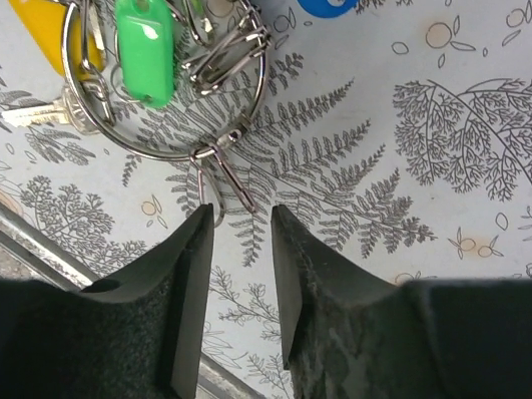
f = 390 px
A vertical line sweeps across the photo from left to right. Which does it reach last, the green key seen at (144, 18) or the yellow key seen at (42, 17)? the green key
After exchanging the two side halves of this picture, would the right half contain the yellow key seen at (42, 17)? yes
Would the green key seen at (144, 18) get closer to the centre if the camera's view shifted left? yes
